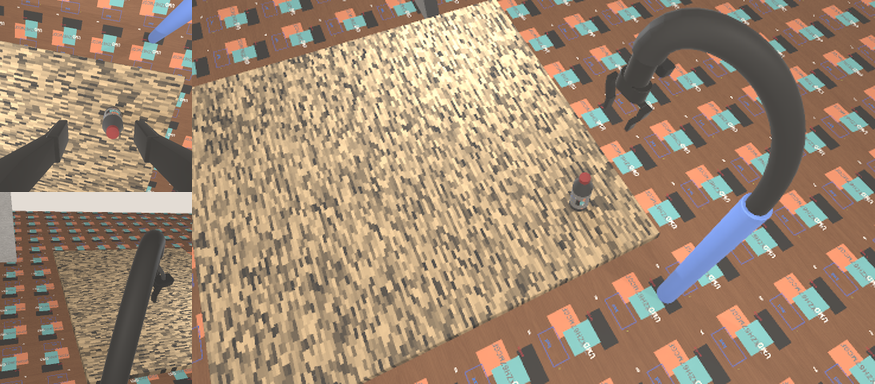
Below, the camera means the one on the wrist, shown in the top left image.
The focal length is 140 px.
- Would the gripper have to move left or right to meet the bottle?
- Right
